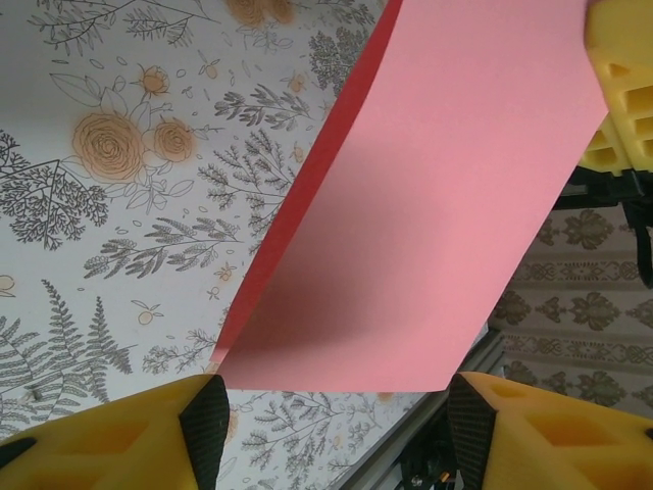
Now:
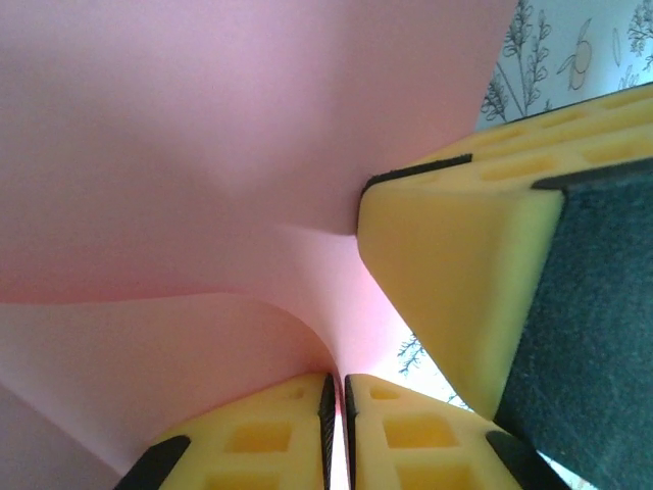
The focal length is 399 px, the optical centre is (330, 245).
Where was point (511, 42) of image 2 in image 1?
[267, 150]
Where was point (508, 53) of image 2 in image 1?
[266, 153]
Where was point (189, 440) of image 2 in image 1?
on the gripper
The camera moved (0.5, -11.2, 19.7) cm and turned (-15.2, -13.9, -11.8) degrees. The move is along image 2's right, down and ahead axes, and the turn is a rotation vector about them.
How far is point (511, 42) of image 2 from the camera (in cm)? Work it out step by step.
In image 1: (267, 150)
Lens distortion: small
Corrected for the turn = (267, 150) rotated by (15.2, 13.9, 11.8) degrees = (398, 26)
Shift in x = 398 - 511 = -113 px
Pixels from centre = 398 - 330 = 68 px
Depth = (focal length * move right - pixels from centre * move ahead) / shift = (399 * 0.5 - 68 * 19.7) / (-113) = (199.5 - 1339.6) / (-113) = -1140.1 / (-113) = 10.1 cm
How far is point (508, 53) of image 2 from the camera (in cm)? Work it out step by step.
In image 1: (266, 153)
Lens distortion: small
Corrected for the turn = (266, 153) rotated by (15.2, 13.9, 11.8) degrees = (396, 30)
Shift in x = 396 - 508 = -112 px
Pixels from centre = 396 - 330 = 66 px
Depth = (focal length * move right - pixels from centre * move ahead) / shift = (399 * 0.5 - 66 * 19.7) / (-112) = (199.5 - 1300.2) / (-112) = -1100.7 / (-112) = 9.8 cm
